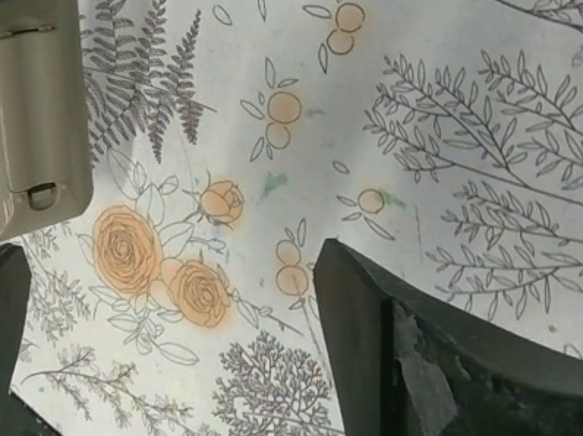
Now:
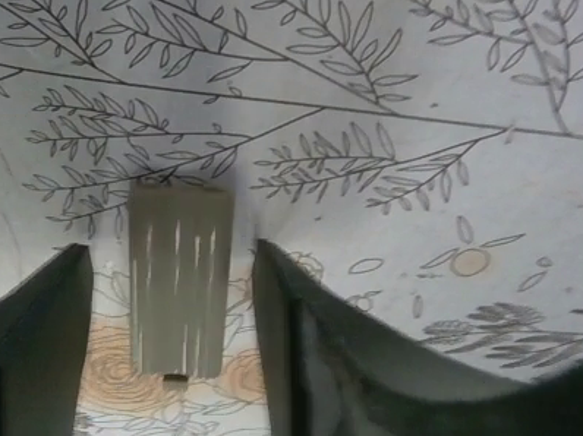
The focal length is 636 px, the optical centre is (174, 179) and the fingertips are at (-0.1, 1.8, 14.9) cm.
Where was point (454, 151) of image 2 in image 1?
out of view
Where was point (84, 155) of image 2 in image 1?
[481, 240]
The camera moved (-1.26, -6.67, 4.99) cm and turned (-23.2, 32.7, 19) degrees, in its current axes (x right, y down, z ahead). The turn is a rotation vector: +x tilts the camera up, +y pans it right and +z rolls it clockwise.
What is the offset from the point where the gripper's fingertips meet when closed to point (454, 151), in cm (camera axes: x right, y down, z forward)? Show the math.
In image 1: out of view, so can't triangulate
Depth by eye ≈ 13.8 cm
Right of the camera = (x - centre x) × depth / focal length = (454 - 174) × 13.8 / 636 = 6.1 cm
Down from the camera = (y - centre y) × depth / focal length = (151 - 179) × 13.8 / 636 = -0.6 cm
From the fingertips = (right, down, depth) - fingertips = (6.1, -0.6, 13.8) - (-0.1, 1.8, 14.9) = (6.2, -2.4, -1.1) cm
Is that point where the fingertips would close? no
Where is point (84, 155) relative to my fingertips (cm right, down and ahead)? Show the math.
In image 1: (481, 240)
Lens distortion: small
Corrected for the turn = (481, 240) rotated by (23.2, -32.7, -19) degrees = (64, -62)
Disparity in y = -62 - 155 = -217 px
Pixels from centre = -62 - 179 = -241 px
Depth = (focal length × move down - pixels from centre × move ahead) / disparity = (636 × (-6.67) - (-241) × 4.99) / (-217) = (-4242.12 - (-1202.59)) / (-217) = -3039.53 / (-217) = 14.0 cm
Right of the camera = (x - centre x) × depth / focal length = (84 - 174) × 14.0 / 636 = -2.0 cm
Down from the camera = (y - centre y) × depth / focal length = (155 - 179) × 14.0 / 636 = -0.5 cm
From the fingertips = (right, down, depth) - fingertips = (-2.0, -0.5, 14.0) - (-0.1, 1.8, 14.9) = (-1.9, -2.3, -0.9) cm
Is that point where the fingertips would close? no
